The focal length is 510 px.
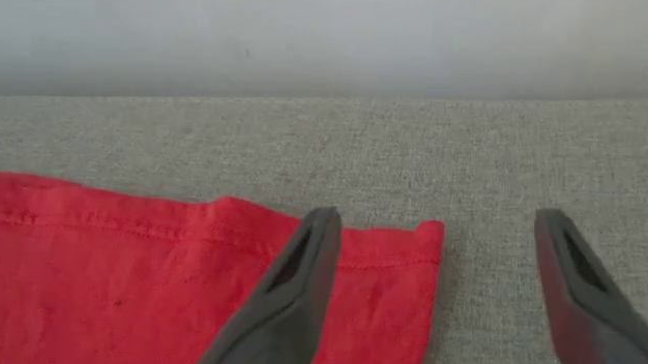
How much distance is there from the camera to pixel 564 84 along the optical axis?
0.316 meters

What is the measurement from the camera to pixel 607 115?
228 mm

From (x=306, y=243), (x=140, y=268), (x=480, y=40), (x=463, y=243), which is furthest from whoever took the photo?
(x=480, y=40)

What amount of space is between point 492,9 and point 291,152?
0.140 meters

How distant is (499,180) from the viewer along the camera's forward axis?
0.709ft

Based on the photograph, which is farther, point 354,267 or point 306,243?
point 354,267

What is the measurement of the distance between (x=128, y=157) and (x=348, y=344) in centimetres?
15.2

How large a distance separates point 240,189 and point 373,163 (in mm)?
60

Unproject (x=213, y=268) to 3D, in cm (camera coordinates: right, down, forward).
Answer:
(-4.2, 3.4, 21.9)

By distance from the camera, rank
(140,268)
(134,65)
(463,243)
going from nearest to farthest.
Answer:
1. (463,243)
2. (140,268)
3. (134,65)

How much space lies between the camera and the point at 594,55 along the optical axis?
0.288 m

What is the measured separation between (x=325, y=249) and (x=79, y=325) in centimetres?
15.5

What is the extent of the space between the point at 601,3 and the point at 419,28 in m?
0.106

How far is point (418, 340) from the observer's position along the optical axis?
18.1cm

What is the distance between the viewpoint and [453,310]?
0.610 ft

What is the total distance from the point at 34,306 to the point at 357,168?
137 millimetres

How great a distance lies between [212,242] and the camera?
22.6cm

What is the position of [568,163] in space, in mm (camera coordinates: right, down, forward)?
(108, -8, 213)

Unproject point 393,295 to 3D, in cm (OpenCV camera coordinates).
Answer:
(2.6, 4.3, 19.5)

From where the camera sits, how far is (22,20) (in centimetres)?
38.7

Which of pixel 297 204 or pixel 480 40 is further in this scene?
pixel 480 40

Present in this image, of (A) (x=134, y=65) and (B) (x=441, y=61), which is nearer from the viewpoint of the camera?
(B) (x=441, y=61)

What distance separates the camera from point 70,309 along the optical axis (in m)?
0.222
